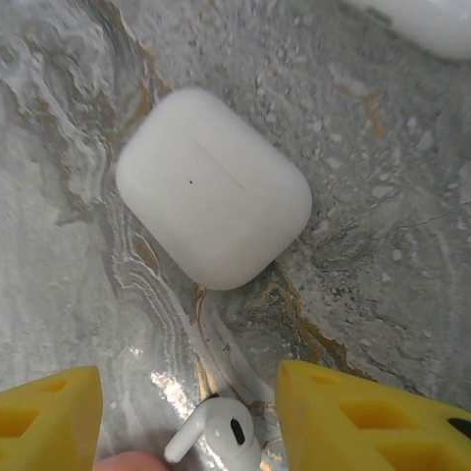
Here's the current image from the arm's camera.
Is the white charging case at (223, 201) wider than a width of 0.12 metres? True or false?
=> False
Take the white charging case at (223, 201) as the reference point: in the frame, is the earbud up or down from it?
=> Down
